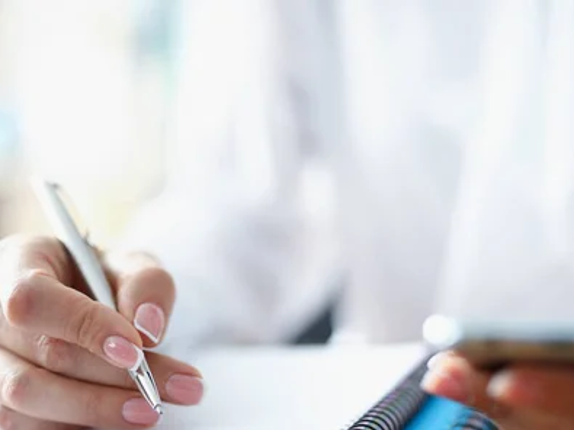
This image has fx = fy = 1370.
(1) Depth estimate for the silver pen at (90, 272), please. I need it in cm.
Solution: 58.5 centimeters
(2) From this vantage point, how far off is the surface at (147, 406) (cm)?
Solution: 54.0 centimeters
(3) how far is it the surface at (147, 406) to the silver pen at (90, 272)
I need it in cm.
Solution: 7.7 centimeters
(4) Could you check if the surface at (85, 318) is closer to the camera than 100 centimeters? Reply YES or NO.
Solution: YES
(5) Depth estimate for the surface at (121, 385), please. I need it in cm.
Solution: 55.5 centimeters
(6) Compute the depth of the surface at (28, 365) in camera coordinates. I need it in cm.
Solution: 56.5 centimeters
